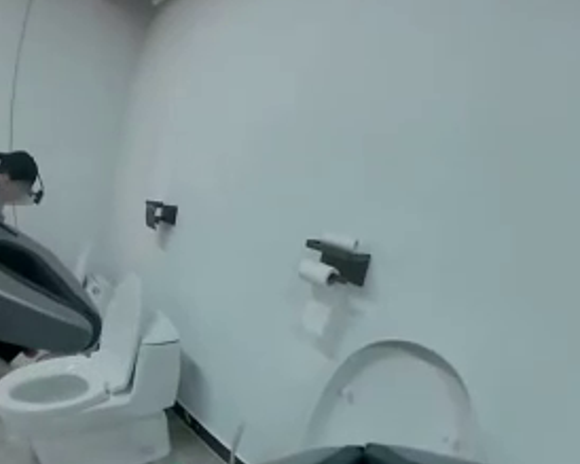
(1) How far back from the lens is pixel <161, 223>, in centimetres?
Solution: 170.8 cm
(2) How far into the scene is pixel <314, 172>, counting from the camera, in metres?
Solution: 1.000 m
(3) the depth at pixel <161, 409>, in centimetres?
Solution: 119.6 cm
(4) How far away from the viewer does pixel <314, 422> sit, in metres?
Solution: 0.625 m
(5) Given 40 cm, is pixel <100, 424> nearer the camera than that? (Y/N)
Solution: N
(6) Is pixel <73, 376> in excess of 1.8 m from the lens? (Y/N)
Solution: N
